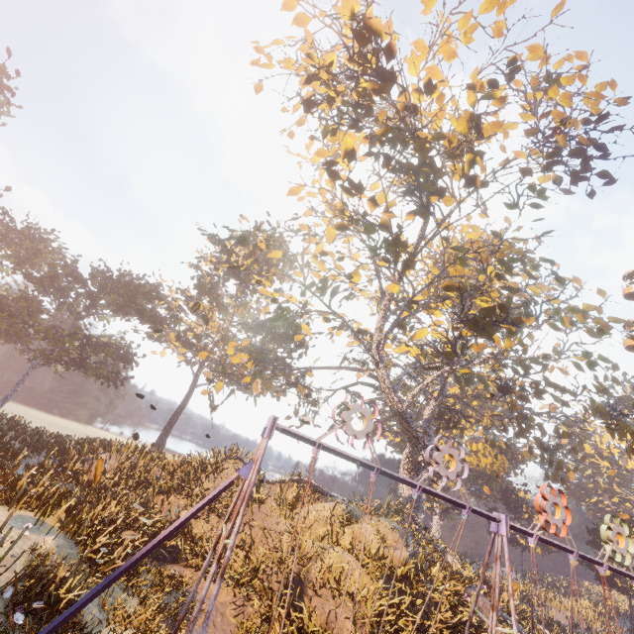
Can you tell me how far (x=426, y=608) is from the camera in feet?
39.8

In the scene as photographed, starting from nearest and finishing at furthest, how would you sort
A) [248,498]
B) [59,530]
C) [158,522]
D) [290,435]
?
[248,498]
[290,435]
[59,530]
[158,522]

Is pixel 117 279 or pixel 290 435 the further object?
pixel 117 279

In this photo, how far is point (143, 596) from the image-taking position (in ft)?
33.8

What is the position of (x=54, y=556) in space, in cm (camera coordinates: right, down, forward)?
(-834, 761, 1009)

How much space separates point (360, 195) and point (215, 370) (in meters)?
34.4

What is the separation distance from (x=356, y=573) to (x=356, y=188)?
58.8 ft

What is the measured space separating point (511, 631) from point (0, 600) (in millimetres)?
11409

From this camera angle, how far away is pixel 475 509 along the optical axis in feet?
23.7

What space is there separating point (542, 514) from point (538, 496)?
1.28ft

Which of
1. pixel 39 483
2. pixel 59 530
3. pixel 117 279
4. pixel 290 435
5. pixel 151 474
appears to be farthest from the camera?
pixel 117 279

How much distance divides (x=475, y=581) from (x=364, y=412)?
18930 millimetres

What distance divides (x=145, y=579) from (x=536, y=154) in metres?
23.3

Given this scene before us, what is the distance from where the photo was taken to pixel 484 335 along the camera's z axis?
1617 cm

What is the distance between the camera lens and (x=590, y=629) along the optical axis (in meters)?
31.5

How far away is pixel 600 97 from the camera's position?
1042 cm

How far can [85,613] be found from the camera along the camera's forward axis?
28.6ft

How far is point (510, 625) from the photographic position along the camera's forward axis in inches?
611

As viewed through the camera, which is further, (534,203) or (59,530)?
(534,203)

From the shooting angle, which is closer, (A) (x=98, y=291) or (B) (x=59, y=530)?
(B) (x=59, y=530)

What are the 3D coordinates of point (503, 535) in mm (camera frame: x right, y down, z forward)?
(4245, 4966, 7207)

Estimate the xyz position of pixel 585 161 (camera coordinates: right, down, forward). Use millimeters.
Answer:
(11401, -6572, 13438)

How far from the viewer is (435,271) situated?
2114cm
